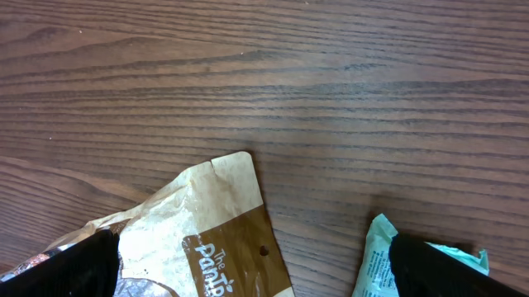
You point straight at the brown snack bag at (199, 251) after moving 4.2 centimeters to the left and 6.8 centimeters down.
The gripper's remaining advance to be level with the brown snack bag is 6.3 centimeters.
